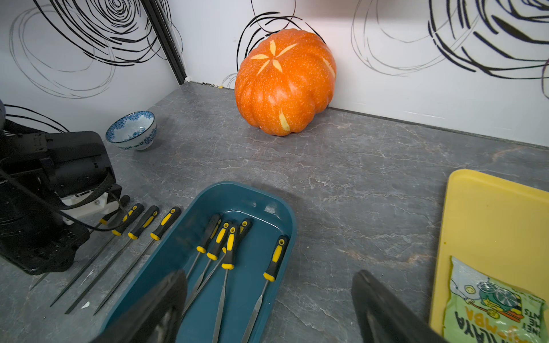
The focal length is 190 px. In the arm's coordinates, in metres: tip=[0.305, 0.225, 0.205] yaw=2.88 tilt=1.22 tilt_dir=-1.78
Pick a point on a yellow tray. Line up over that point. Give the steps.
Yellow tray: at (494, 230)
Spot straight below the gripper: (293, 330)
Error right in the picture ~ 0.294 m
Error up in the picture ~ 0.104 m
Picture right, in the arm's axes = (cos(yaw), sin(yaw)) = (cos(2.88), sin(2.88)) = (-0.966, 0.259)
Picture up, in the arm's axes = (-sin(yaw), cos(yaw)) = (-0.259, -0.966)
Move = error right * picture right + error up * picture up = 0.294 * (-0.966, 0.259) + 0.104 * (-0.259, -0.966) = (-0.311, -0.024) m
Target = tip + move = (0.305, 0.225) + (-0.311, -0.024) = (-0.006, 0.201) m
Length of the move = sqrt((-0.311)**2 + (-0.024)**2) = 0.312 m
Lined up before the move (within 0.02 m)? 0.312 >= 0.02, so no
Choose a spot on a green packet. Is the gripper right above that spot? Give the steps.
Green packet: at (494, 312)
Spot straight below the gripper: (293, 330)
Error right in the picture ~ 0.227 m
Error up in the picture ~ 0.013 m
Picture right, in the arm's axes = (cos(yaw), sin(yaw)) = (cos(2.88), sin(2.88)) = (-0.966, 0.259)
Picture up, in the arm's axes = (-sin(yaw), cos(yaw)) = (-0.259, -0.966)
Move = error right * picture right + error up * picture up = 0.227 * (-0.966, 0.259) + 0.013 * (-0.259, -0.966) = (-0.223, 0.046) m
Target = tip + move = (0.305, 0.225) + (-0.223, 0.046) = (0.082, 0.271) m
Length of the move = sqrt((-0.223)**2 + 0.046**2) = 0.228 m
Lined up (within 0.02 m)? 0.228 >= 0.02, so no
